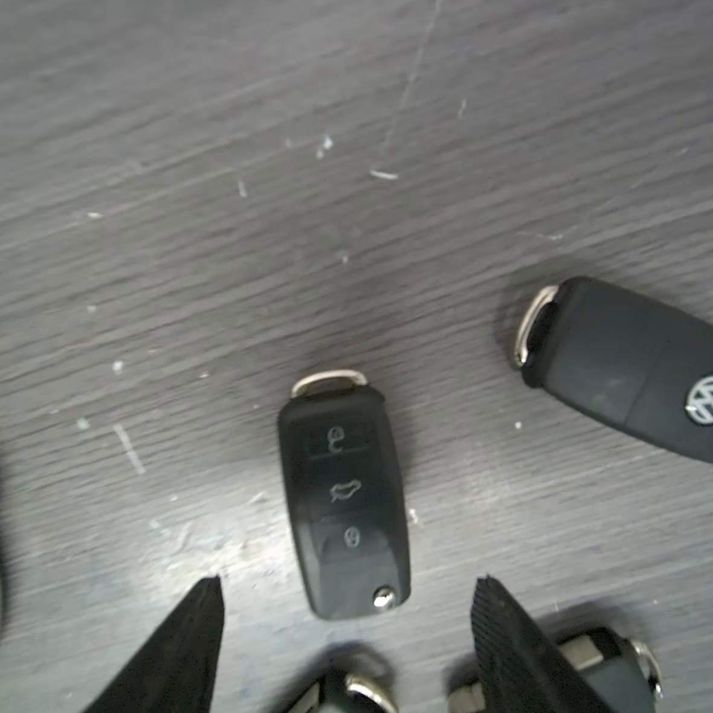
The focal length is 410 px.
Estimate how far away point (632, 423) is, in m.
0.109
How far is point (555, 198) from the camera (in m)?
0.114
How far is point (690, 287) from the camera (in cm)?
11.8
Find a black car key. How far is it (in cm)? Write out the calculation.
Location: (338, 454)
Endpoints: (287, 503), (401, 484)
Apparent size = sqrt((401 - 287)**2 + (503 - 484)**2) = 116 px
Actual size ~ 3.2 cm
Distance = focal length * actual size / apparent size = 410 * 3.2 / 116 = 11.3 cm
